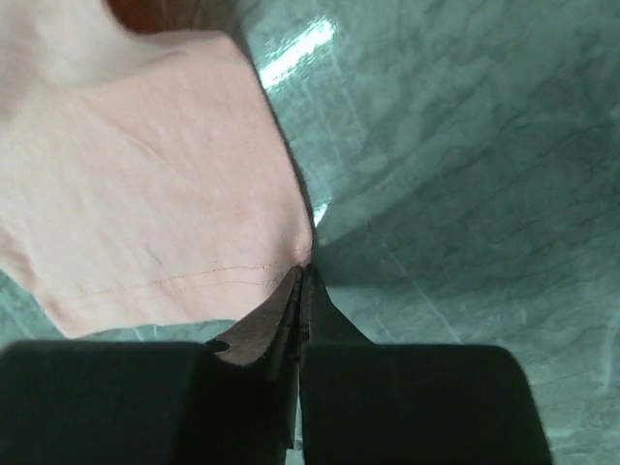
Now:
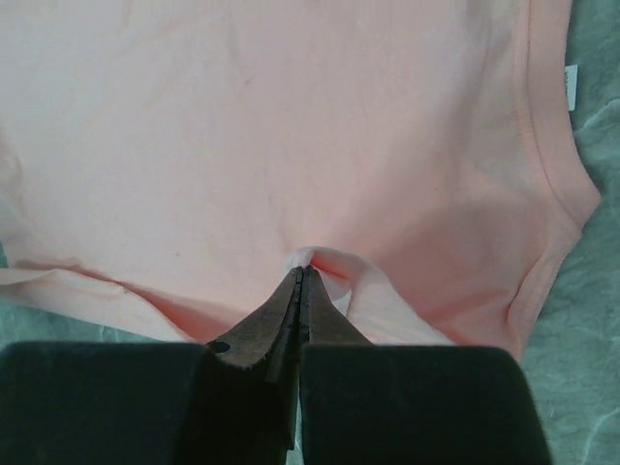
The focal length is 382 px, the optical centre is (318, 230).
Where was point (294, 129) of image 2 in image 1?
out of view
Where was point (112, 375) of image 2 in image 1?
on the gripper
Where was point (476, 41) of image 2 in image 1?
out of view
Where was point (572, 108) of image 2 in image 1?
out of view
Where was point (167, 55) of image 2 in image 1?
out of view
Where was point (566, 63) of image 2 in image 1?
out of view
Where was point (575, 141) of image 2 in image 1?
out of view
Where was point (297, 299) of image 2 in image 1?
on the gripper
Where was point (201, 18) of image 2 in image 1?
out of view
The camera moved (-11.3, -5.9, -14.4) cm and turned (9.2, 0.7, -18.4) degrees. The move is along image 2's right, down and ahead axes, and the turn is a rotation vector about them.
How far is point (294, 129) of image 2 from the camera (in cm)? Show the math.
In image 1: out of view, so can't triangulate
Estimated depth ≈ 29.9 cm
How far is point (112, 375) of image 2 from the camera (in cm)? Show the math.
In image 1: it moves with the camera, so can't triangulate
Estimated depth ≈ 3.2 cm
